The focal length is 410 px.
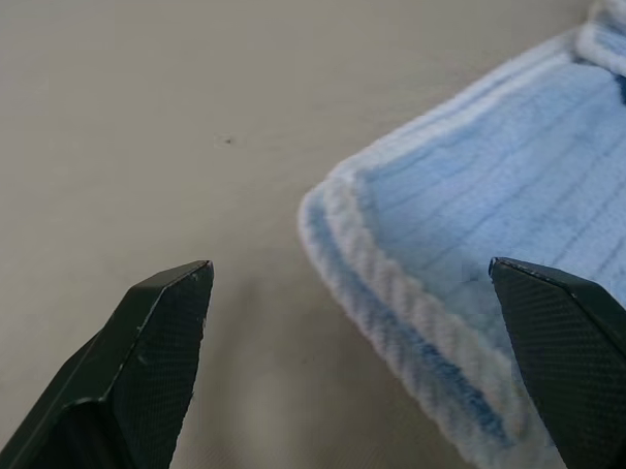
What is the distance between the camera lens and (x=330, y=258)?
123 mm

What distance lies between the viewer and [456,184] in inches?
5.35

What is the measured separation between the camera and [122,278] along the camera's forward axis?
131mm

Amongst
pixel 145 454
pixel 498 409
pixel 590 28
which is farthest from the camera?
pixel 590 28

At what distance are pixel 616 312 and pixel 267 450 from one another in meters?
0.087

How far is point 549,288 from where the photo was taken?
0.079m

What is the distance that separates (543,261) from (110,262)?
0.136 m

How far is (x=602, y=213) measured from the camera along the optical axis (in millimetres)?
132

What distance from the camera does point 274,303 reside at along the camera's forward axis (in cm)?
12.6

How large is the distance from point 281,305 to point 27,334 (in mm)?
76

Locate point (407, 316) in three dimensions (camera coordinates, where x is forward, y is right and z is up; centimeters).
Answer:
(10.6, 2.5, -2.1)

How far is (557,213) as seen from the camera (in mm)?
132

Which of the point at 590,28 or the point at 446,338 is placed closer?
the point at 446,338

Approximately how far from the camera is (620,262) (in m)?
0.122

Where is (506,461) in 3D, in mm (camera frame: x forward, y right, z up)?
(86, 41, -48)

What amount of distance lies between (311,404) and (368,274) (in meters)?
0.039

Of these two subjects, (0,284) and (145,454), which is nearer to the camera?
(145,454)

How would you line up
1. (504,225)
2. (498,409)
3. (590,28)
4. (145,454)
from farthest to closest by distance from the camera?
1. (590,28)
2. (504,225)
3. (498,409)
4. (145,454)

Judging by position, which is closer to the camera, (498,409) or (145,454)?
(145,454)

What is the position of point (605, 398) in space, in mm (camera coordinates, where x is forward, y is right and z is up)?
(62, 45, -25)

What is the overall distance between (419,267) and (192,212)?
0.267ft

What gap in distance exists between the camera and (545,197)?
0.135 metres

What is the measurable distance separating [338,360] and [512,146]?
99 mm
